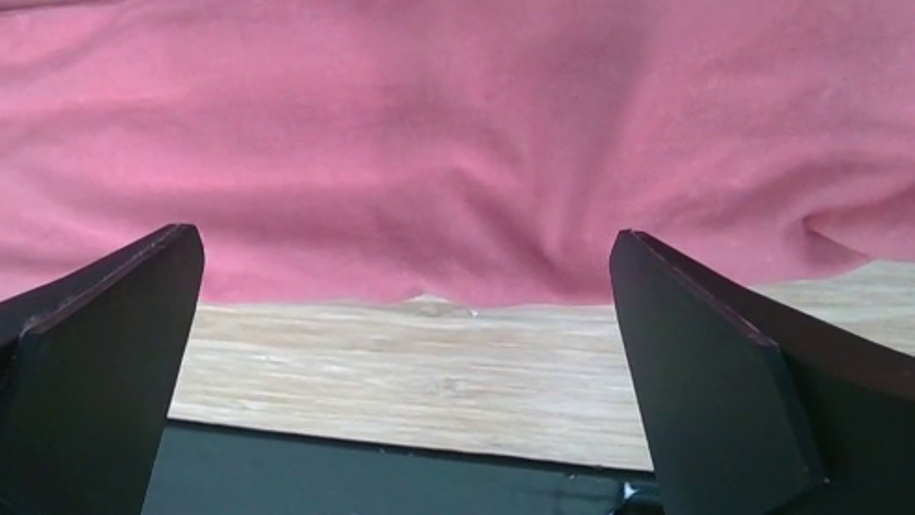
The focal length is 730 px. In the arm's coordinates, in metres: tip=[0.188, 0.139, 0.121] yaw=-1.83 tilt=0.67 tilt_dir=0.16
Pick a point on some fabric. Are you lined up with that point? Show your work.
Fabric: at (451, 126)
Going straight down, the gripper lands at: (503, 129)
Gap right in the picture ≈ -0.018 m
Gap up in the picture ≈ -0.001 m
Picture right, in the arm's axes = (cos(yaw), sin(yaw)) = (cos(-1.83), sin(-1.83)) = (-0.256, -0.967)
Picture up, in the arm's axes = (-sin(yaw), cos(yaw)) = (0.967, -0.256)
Move = gap right · picture right + gap up · picture up = -0.018 · (-0.256, -0.967) + (-0.001) · (0.967, -0.256) = (0.004, 0.018) m
Goal = tip + move = (0.188, 0.139) + (0.004, 0.018) = (0.192, 0.157) m
Distance to move = √(0.004² + 0.018²) = 0.018 m
Lined up (within 0.02 m)? 0.018 < 0.02, so yes
